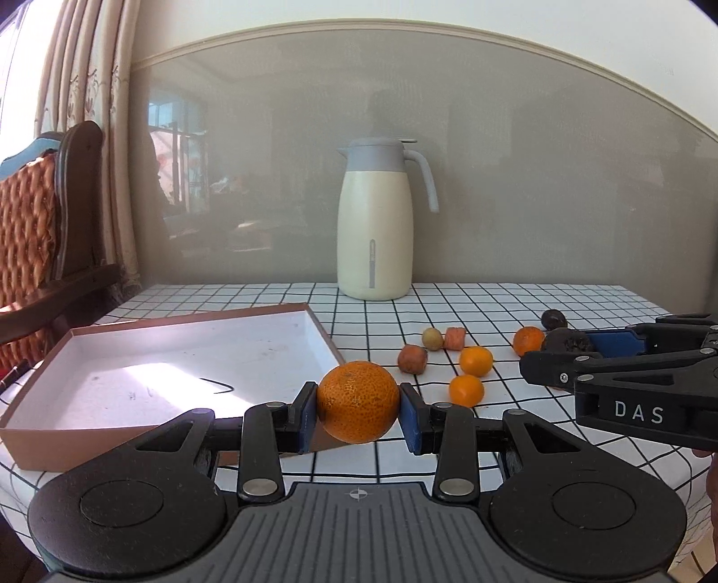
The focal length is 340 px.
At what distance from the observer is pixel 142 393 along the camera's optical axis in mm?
288

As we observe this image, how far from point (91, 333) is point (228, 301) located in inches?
10.34

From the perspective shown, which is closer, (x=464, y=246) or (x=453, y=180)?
(x=453, y=180)

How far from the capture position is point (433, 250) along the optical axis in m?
0.669

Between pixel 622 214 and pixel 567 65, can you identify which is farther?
pixel 622 214

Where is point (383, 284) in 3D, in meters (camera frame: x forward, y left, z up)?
(0.549, -0.041, 0.041)

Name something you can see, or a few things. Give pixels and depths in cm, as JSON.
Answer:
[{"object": "brown box", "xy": [175, 358], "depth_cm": 35.9}, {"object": "brown fruit", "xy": [413, 357], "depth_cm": 34.1}, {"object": "dark fruit", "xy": [566, 343], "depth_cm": 16.2}, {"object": "cream thermos jug", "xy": [375, 220], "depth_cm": 51.6}]

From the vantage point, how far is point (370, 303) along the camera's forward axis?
555mm

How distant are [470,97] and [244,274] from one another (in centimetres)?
60.6

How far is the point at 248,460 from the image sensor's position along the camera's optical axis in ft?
0.229

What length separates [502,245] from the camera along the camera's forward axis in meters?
0.664

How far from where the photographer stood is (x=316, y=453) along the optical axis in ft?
0.793

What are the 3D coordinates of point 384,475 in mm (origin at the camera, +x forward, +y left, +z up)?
(221, -18, -119)

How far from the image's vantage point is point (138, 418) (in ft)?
0.829

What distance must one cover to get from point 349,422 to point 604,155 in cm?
85.4

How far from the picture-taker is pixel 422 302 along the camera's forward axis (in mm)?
561

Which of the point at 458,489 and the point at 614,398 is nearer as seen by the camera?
the point at 458,489

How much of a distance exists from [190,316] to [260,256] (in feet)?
1.052
